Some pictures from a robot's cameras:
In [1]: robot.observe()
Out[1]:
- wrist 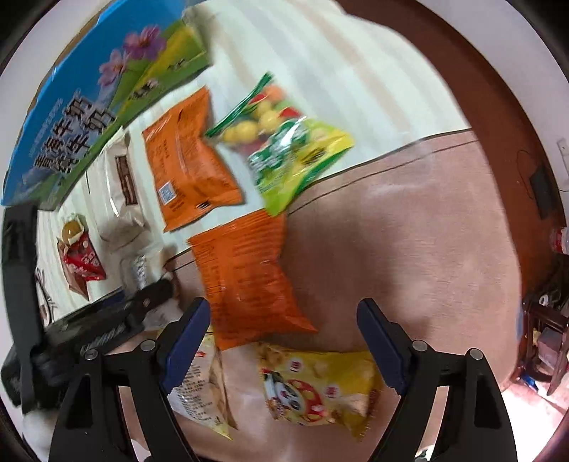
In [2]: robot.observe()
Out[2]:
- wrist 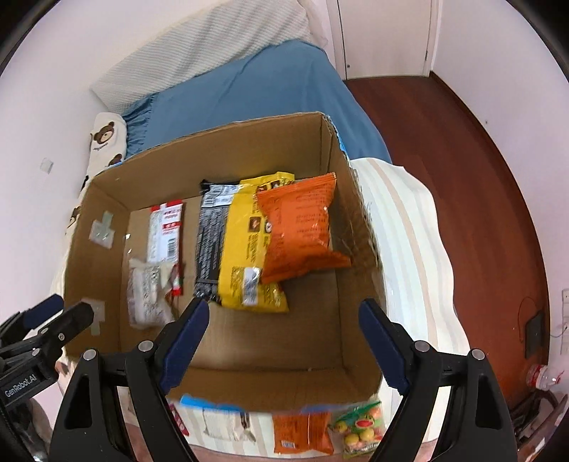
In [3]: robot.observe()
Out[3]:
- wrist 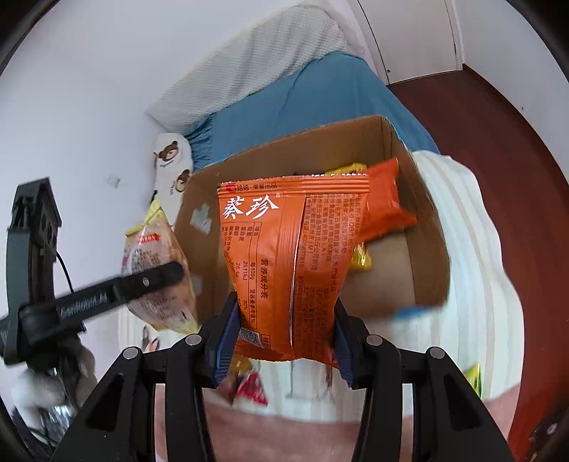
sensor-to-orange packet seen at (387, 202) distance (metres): 0.23
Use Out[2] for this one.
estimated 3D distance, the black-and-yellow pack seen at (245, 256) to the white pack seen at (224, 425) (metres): 0.22
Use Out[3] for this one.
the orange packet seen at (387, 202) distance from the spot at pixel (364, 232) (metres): 0.04
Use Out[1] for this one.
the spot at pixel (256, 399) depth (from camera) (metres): 0.17
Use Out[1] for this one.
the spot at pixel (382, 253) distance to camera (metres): 0.12
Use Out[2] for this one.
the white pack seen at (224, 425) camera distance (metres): 0.20
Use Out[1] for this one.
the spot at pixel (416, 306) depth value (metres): 0.12
